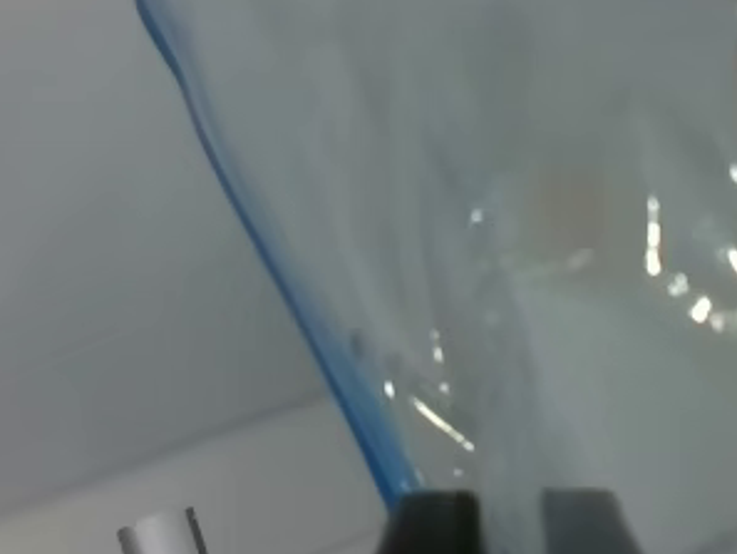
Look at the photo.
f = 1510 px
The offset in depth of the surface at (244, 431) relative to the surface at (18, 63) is 0.17 m.
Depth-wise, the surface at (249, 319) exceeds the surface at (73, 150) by 0.11 m.
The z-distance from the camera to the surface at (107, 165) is 0.71 m.
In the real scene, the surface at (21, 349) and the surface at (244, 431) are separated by 0.14 m, point to point.
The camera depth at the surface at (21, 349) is 0.75 m.
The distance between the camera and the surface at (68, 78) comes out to 0.68 m.
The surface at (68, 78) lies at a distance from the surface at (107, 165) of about 0.05 m.
